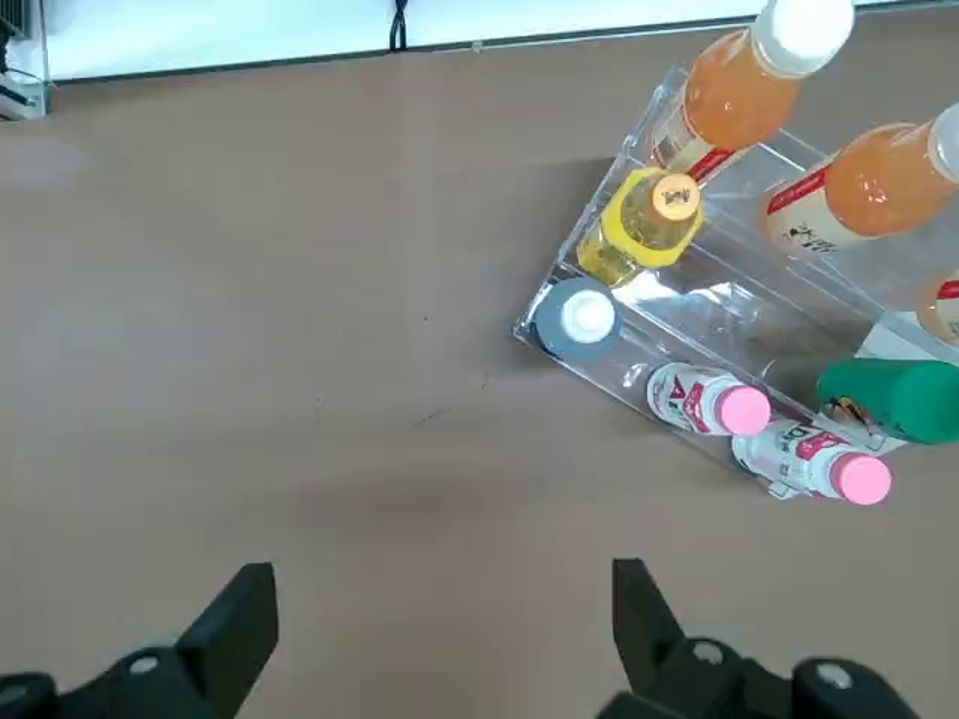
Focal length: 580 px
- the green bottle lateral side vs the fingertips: right
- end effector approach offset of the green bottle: 28 cm
